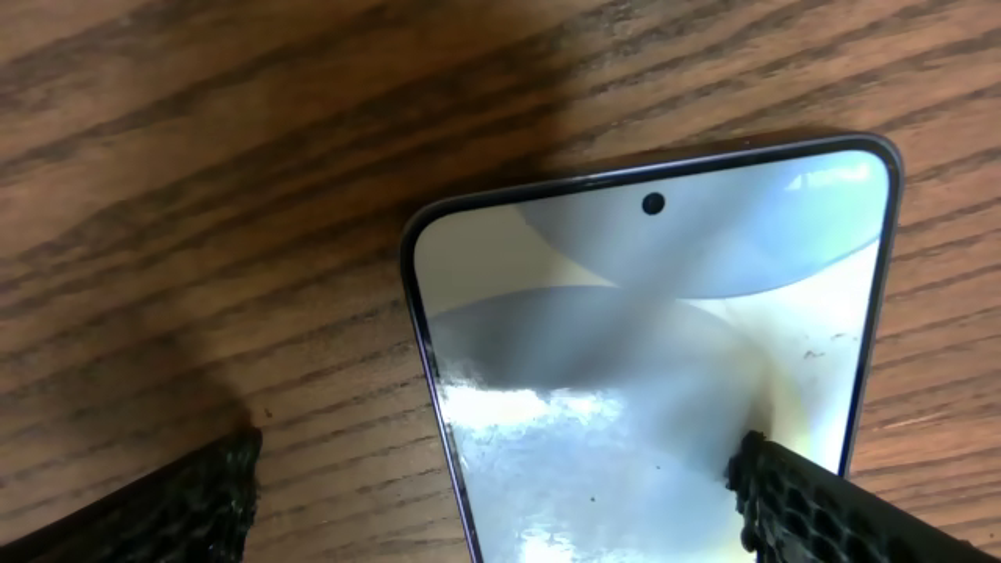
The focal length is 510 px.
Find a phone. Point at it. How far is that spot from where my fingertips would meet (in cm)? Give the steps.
Where the fingertips would meet: pixel (496, 462), depth ≈ 9.5 cm
Phone: pixel (659, 313), depth ≈ 8.2 cm
Ahead = object depth - fingertip depth = 8.2 - 9.5 = -1.3 cm
Right of the fingertips ≈ 2.7 cm
Down from the fingertips ≈ -2.9 cm
Straight-line distance = √(ahead² + right² + down²) = √((-1.3)² + 2.7² + (-2.9)²) = 4.2 cm
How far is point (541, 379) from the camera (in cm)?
8.6
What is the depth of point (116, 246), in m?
0.078
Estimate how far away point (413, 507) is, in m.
0.105
